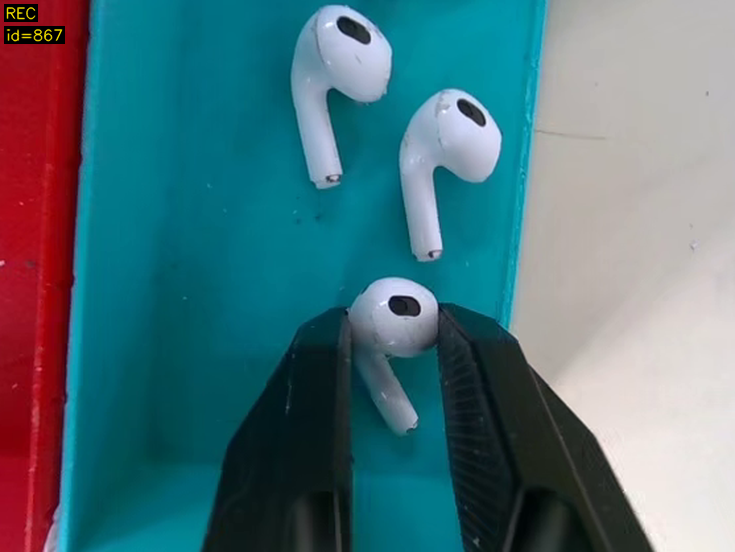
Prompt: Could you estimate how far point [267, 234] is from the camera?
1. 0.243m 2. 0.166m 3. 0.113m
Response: 3

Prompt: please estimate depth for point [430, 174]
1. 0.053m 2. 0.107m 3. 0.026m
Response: 2

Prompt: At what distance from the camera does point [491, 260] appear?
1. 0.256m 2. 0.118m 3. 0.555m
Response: 2

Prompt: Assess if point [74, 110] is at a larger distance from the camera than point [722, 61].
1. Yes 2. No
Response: 2

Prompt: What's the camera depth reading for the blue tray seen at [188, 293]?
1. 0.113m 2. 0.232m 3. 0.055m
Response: 1

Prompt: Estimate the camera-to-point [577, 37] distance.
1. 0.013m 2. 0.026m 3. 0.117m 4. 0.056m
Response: 3

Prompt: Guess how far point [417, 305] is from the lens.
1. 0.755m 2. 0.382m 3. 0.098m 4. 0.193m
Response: 3

